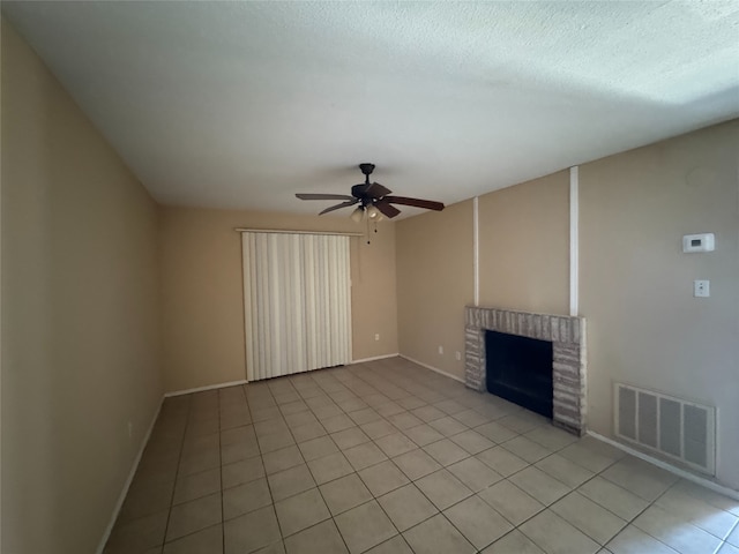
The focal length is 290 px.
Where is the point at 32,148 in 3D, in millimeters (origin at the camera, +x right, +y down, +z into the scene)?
(-1365, -522, 1169)

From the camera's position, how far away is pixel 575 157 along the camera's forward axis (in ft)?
8.14

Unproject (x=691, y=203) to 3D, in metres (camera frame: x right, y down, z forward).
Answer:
(2.29, -0.52, 2.05)

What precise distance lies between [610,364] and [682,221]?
4.09ft

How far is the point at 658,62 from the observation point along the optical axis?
1.34 meters

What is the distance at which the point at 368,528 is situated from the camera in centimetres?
173

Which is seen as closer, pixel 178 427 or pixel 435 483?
pixel 435 483

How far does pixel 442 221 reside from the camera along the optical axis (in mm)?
4219

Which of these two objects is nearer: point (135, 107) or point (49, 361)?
point (49, 361)

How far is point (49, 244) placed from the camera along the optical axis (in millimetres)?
1271

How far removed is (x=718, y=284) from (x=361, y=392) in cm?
334

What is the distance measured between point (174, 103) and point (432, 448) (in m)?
3.05

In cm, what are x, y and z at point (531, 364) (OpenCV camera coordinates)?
(177, 95, 315)

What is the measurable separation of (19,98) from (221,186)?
195 centimetres

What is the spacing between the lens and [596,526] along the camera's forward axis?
1699 mm

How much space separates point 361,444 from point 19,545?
2.02m

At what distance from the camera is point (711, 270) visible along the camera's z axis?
1.97m

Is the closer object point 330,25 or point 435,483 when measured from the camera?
point 330,25

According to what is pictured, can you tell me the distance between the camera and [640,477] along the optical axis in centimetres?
210

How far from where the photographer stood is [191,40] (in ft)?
3.74

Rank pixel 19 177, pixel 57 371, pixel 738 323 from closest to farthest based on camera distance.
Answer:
pixel 19 177 < pixel 57 371 < pixel 738 323

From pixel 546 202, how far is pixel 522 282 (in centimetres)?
86

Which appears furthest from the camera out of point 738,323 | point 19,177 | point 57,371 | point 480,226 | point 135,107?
point 480,226
